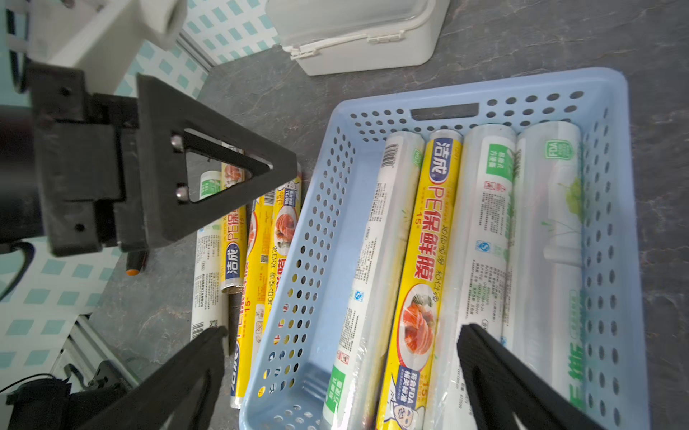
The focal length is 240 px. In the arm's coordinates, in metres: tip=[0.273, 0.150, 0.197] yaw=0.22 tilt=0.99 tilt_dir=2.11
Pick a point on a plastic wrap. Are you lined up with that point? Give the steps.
Plastic wrap: pixel (350, 405)
Going straight down, the gripper lands at: (414, 341)
Gap right in the image ≈ -0.061 m
Gap up in the image ≈ -0.049 m
Image right, in the arm's axes = (cos(yaw), sin(yaw)) = (cos(0.22), sin(0.22)) = (0.976, 0.218)
Image up, in the arm's axes = (-sin(yaw), cos(yaw)) = (-0.218, 0.976)
Move = gap right · image right + gap up · image up = -0.061 · (0.976, 0.218) + (-0.049) · (-0.218, 0.976) = (-0.049, -0.061) m
Target = tip + move = (0.273, 0.150) + (-0.049, -0.061) = (0.224, 0.089) m
Length of the move = √((-0.049)² + (-0.061)²) = 0.078 m
Lined up (within 0.02 m)? 0.078 ≥ 0.02, so no
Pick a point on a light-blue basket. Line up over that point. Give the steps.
Light-blue basket: pixel (582, 96)
Going straight down, the gripper lands at: (414, 341)
Gap right in the image ≈ 0.166 m
Gap up in the image ≈ 0.173 m
Image right, in the arm's axes = (cos(yaw), sin(yaw)) = (cos(0.22), sin(0.22)) = (0.976, 0.218)
Image up, in the arm's axes = (-sin(yaw), cos(yaw)) = (-0.218, 0.976)
Move = gap right · image right + gap up · image up = 0.166 · (0.976, 0.218) + 0.173 · (-0.218, 0.976) = (0.124, 0.205) m
Target = tip + move = (0.273, 0.150) + (0.124, 0.205) = (0.397, 0.355) m
Length of the move = √(0.124² + 0.205²) = 0.240 m
Already lined up (within 0.02 m)? 0.240 ≥ 0.02, so no
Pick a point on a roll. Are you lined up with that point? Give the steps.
Roll: pixel (415, 323)
Going straight down, the gripper lands at: (414, 341)
Gap right in the image ≈ 0.002 m
Gap up in the image ≈ 0.015 m
Image right, in the arm's axes = (cos(yaw), sin(yaw)) = (cos(0.22), sin(0.22)) = (0.976, 0.218)
Image up, in the arm's axes = (-sin(yaw), cos(yaw)) = (-0.218, 0.976)
Move = gap right · image right + gap up · image up = 0.002 · (0.976, 0.218) + 0.015 · (-0.218, 0.976) = (-0.001, 0.015) m
Target = tip + move = (0.273, 0.150) + (-0.001, 0.015) = (0.272, 0.165) m
Length of the move = √((-0.001)² + 0.015²) = 0.015 m
Lined up (within 0.02 m)? 0.015 < 0.02, so yes
